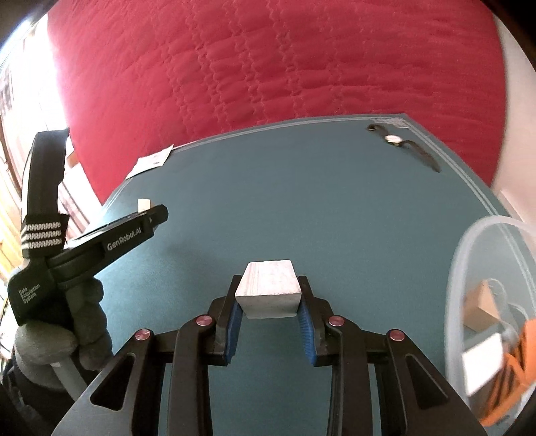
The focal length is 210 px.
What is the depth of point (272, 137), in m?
0.395
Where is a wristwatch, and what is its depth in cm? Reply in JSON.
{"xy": [399, 141], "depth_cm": 28.1}
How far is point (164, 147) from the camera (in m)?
0.543
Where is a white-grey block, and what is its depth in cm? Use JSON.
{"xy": [268, 289], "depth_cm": 9.8}
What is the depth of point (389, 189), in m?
0.218
